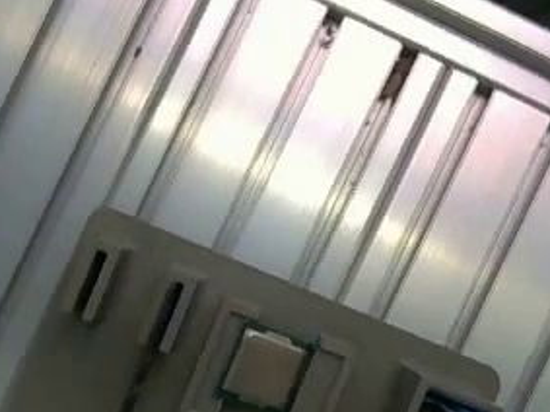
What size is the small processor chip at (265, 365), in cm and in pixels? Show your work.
Physical span ≈ 3.3 cm
Edge pixels: (251, 403), (278, 335)
Span in the image = √((278 - 251)² + (403 - 335)²) = 73 px
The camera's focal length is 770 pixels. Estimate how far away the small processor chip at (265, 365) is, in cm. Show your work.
Depth = focal length · physical span / span in the image = 770 · 3.3 / 73 = 34.8 cm
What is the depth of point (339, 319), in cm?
35.9
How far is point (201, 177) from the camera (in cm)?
36.7
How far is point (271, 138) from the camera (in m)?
0.369
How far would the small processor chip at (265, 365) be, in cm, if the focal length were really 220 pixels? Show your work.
Depth = focal length · physical span / span in the image = 220 · 3.3 / 73 = 9.9 cm
